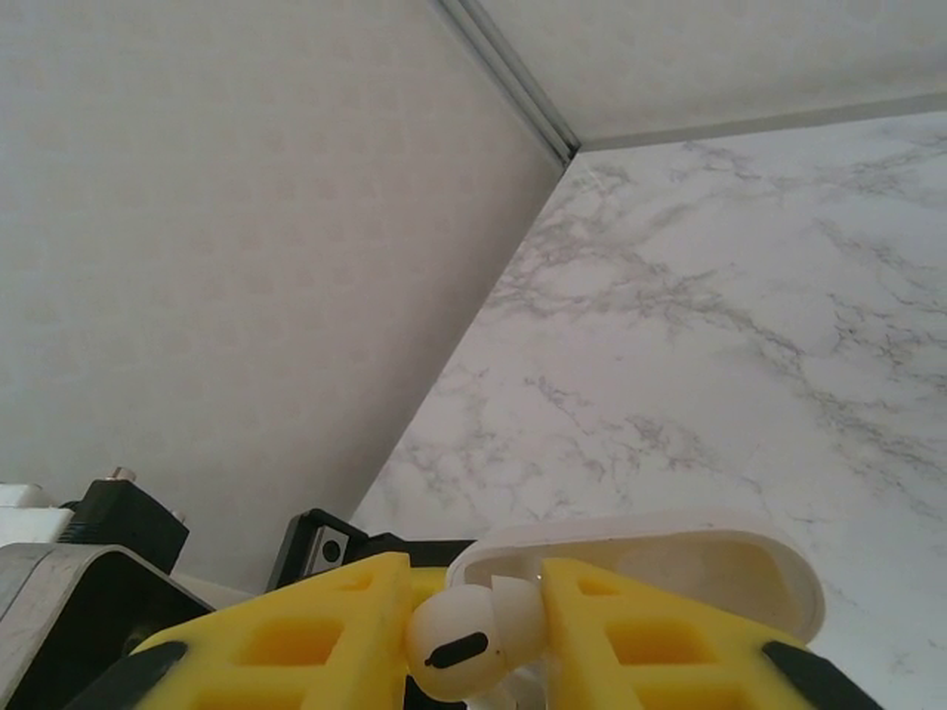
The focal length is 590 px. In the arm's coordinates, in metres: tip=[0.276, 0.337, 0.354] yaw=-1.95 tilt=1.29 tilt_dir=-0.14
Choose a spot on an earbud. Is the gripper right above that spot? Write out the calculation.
Earbud: pixel (475, 632)
Where the gripper would land: (476, 581)
Error right in the image ≈ 0.002 m
Error up in the image ≈ -0.009 m
Image right, in the arm's axes = (cos(yaw), sin(yaw)) = (cos(-1.95), sin(-1.95)) = (-0.370, -0.929)
Image up, in the arm's axes = (-sin(yaw), cos(yaw)) = (0.929, -0.370)
Move = error right × image right + error up × image up = 0.002 × (-0.370, -0.929) + (-0.009) × (0.929, -0.370) = (-0.009, 0.001) m
Target = tip + move = (0.276, 0.337) + (-0.009, 0.001) = (0.267, 0.338) m
Distance to move = √((-0.009)² + 0.001²) = 0.009 m
Lined up (within 0.02 m)? 0.009 < 0.02, so yes
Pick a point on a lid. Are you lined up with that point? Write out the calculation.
Lid: pixel (728, 561)
Where the gripper would land: (476, 581)
Error right in the image ≈ 0.032 m
Error up in the image ≈ 0.002 m
Image right, in the arm's axes = (cos(yaw), sin(yaw)) = (cos(-1.95), sin(-1.95)) = (-0.370, -0.929)
Image up, in the arm's axes = (-sin(yaw), cos(yaw)) = (0.929, -0.370)
Move = error right × image right + error up × image up = 0.032 × (-0.370, -0.929) + 0.002 × (0.929, -0.370) = (-0.010, -0.030) m
Target = tip + move = (0.276, 0.337) + (-0.010, -0.030) = (0.266, 0.307) m
Distance to move = √((-0.010)² + (-0.030)²) = 0.032 m
Lined up (within 0.02 m)? 0.032 ≥ 0.02, so no
